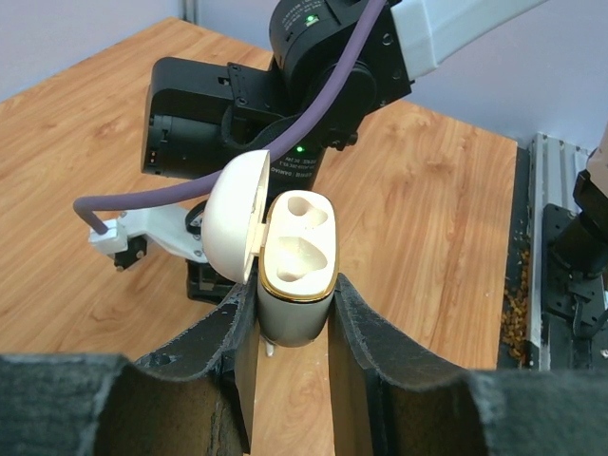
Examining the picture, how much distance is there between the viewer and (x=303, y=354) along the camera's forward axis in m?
0.389

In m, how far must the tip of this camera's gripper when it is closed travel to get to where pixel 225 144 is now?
0.127

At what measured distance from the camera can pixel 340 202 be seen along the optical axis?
1.766 ft

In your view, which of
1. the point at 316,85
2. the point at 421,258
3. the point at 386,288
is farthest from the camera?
the point at 421,258

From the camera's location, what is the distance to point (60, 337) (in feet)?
1.184

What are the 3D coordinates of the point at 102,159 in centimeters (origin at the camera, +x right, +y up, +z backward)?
(-25.7, 8.8, -52.0)

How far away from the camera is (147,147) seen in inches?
9.31

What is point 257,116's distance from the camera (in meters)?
0.240

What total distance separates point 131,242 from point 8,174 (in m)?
0.308

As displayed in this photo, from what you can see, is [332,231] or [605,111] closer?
[332,231]

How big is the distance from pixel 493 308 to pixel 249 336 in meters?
0.433

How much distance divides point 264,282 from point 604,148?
43.4cm

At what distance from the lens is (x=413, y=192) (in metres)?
0.577

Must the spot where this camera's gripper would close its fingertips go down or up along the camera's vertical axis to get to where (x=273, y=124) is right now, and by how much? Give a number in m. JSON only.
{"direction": "up", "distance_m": 0.079}

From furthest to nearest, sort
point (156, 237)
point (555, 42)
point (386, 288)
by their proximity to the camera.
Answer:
point (555, 42)
point (386, 288)
point (156, 237)

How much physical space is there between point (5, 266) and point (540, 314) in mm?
574

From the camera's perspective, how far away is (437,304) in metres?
0.454

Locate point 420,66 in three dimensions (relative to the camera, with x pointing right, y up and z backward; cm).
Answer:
(6.6, 9.1, -23.2)

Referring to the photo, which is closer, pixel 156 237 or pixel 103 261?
pixel 156 237

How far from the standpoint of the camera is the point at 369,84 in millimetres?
219

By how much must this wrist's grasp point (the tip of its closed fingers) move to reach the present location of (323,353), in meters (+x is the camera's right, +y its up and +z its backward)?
(0.022, -0.102, -0.244)

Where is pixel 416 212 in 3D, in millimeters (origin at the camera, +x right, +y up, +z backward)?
(150, 21, -551)

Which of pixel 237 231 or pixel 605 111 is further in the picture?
pixel 605 111

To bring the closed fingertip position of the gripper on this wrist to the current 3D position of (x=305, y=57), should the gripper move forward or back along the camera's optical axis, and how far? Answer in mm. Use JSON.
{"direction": "forward", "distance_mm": 66}

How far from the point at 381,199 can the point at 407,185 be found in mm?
55

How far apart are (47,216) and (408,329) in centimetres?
40.8

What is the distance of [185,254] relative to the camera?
11.61 inches
